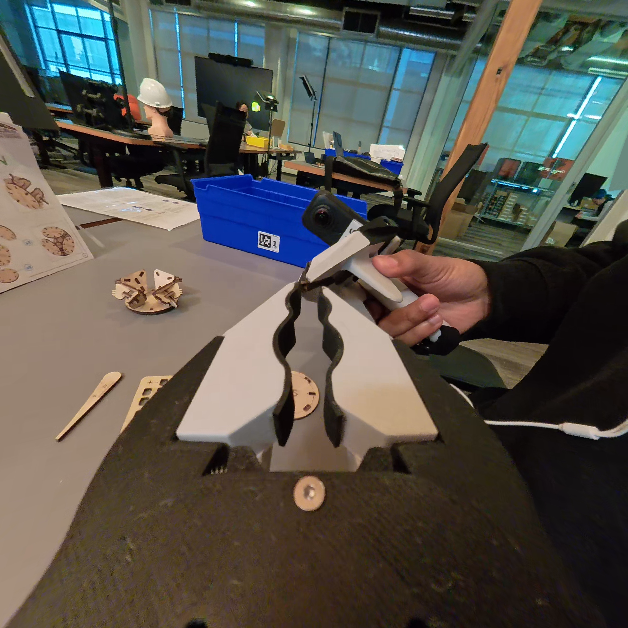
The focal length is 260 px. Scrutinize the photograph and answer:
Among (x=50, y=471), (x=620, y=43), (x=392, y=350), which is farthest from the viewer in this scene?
(x=620, y=43)

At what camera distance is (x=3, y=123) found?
0.940 feet

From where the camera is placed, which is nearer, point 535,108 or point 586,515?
point 586,515

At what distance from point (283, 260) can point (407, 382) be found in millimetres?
423

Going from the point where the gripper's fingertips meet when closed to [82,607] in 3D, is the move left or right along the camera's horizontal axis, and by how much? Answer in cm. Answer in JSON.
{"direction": "left", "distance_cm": 3.3}

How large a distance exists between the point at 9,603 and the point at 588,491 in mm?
280

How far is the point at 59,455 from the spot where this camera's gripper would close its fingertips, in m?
0.190

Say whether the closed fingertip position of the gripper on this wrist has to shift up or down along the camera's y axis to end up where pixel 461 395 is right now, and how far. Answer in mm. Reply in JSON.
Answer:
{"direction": "down", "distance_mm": 38}

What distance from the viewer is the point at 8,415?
17.9 centimetres

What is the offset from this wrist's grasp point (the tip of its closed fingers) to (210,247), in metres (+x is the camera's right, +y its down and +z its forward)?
(-0.188, -0.107, 0.326)

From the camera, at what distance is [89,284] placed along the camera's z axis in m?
0.320

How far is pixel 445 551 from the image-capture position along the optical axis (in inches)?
1.70

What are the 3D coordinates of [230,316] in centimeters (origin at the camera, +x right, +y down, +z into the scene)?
(-10.1, 0.3, 31.6)

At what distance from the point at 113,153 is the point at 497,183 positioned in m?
5.945

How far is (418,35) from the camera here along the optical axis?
169.65 inches

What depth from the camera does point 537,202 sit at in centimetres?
456.7

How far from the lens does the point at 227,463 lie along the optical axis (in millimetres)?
60

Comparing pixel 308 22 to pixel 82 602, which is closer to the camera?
pixel 82 602

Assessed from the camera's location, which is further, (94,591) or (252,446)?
(252,446)

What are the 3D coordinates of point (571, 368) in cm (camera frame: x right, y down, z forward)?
(19.7, 4.2, 20.1)

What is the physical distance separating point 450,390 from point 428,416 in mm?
13

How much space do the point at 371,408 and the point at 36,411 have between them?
0.795 feet

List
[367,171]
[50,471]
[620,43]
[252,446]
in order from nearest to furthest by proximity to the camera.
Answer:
[252,446], [50,471], [367,171], [620,43]

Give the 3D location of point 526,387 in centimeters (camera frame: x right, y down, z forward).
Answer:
(18.5, 6.4, 23.0)

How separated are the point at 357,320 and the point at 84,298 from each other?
33.5cm

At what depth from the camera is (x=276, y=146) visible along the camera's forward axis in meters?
4.236

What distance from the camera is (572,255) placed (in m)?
0.274
